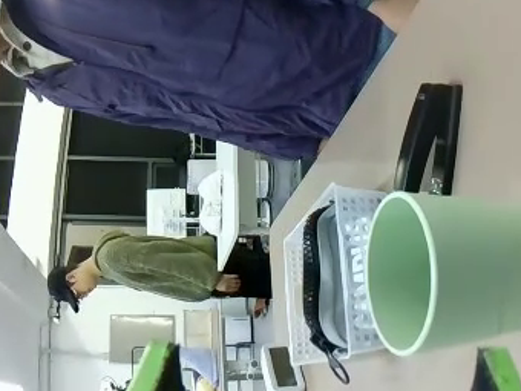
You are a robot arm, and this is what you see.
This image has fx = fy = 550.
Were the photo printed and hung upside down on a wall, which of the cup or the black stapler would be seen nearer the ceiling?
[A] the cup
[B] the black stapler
A
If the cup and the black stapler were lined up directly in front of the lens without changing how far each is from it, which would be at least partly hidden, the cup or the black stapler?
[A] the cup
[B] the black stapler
B
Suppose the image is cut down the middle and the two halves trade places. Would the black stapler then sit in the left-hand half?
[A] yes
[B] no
A
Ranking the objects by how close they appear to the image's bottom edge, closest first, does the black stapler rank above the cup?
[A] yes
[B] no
B
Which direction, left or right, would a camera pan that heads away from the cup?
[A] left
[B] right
A
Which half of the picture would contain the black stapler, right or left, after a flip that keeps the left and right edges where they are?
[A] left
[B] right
B
